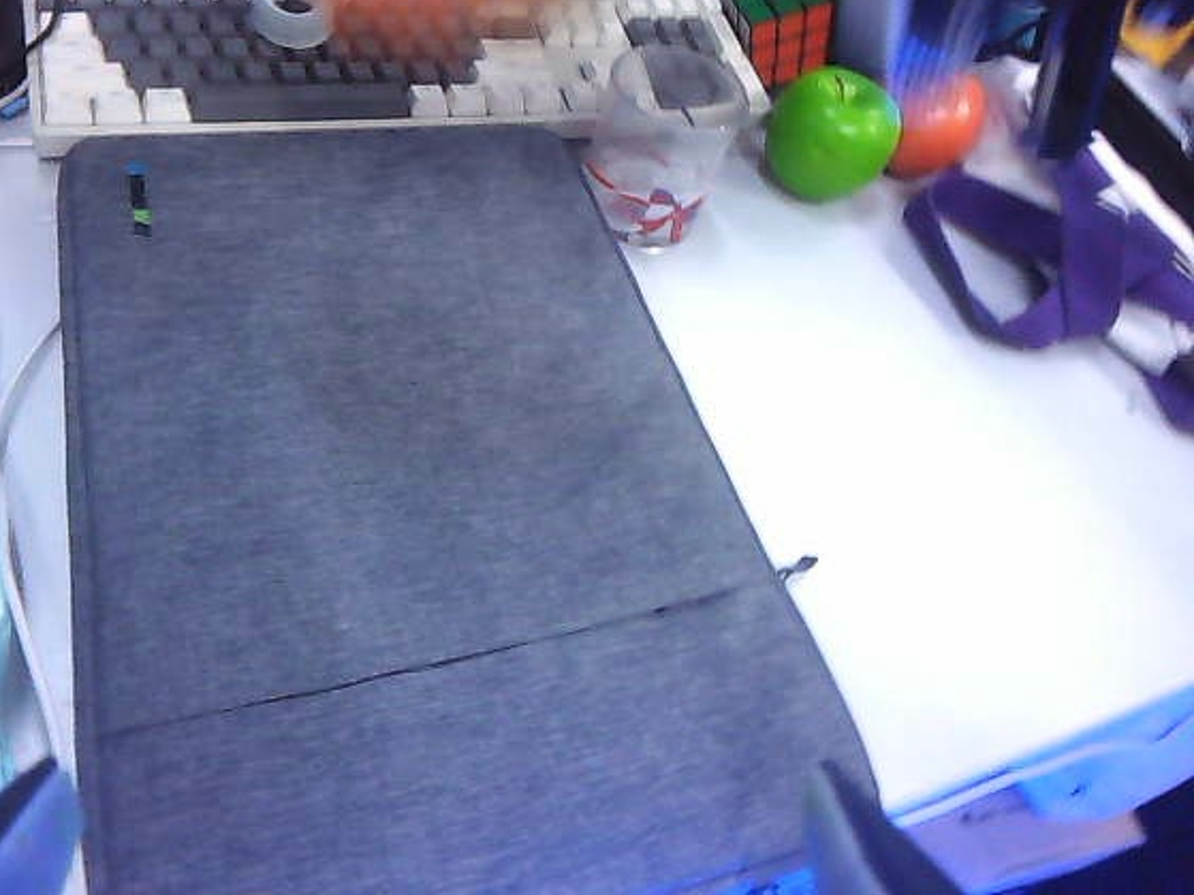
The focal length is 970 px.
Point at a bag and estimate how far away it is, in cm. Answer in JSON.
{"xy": [406, 513], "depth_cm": 40.3}
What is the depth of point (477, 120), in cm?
56.5
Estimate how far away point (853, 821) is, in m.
0.084
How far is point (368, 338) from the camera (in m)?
0.456
